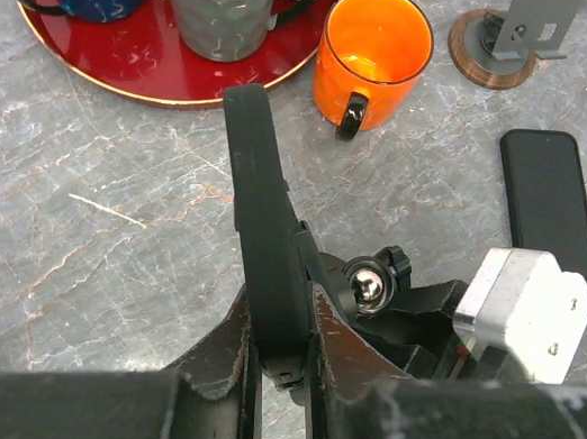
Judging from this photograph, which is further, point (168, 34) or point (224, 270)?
point (168, 34)

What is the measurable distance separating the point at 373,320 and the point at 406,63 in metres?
0.234

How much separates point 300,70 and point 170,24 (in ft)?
0.424

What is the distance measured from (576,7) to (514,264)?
341 mm

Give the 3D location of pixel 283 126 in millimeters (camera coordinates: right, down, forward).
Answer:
(-9, -85, 408)

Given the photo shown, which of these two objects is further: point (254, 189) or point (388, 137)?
point (388, 137)

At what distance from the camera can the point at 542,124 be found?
0.446 metres

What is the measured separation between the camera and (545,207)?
407 millimetres

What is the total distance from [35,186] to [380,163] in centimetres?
29.9

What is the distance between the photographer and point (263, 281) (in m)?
0.101

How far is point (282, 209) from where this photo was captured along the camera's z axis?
10.4 centimetres

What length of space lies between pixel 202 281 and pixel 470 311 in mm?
241

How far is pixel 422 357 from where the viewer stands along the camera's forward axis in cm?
20.2

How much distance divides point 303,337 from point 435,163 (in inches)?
13.83

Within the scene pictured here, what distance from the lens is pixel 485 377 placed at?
6.10 inches

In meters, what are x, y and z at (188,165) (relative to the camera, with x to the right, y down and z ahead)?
(-0.091, -0.047, 0.385)

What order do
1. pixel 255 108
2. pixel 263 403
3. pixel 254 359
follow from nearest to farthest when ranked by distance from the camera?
pixel 254 359
pixel 255 108
pixel 263 403

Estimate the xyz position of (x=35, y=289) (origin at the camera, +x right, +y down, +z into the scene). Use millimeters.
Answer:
(-203, 55, 340)

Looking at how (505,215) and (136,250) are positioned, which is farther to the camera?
(505,215)

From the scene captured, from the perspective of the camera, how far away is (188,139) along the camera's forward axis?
0.392 m

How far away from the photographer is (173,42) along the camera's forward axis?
41.3 cm

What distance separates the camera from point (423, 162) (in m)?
0.416

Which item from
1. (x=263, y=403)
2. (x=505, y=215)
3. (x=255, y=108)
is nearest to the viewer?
(x=255, y=108)
